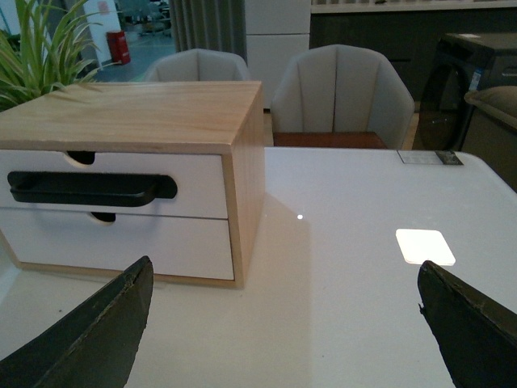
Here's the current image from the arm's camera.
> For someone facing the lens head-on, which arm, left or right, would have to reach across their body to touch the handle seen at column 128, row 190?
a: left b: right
a: left
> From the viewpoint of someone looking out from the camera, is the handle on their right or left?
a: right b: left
b: left
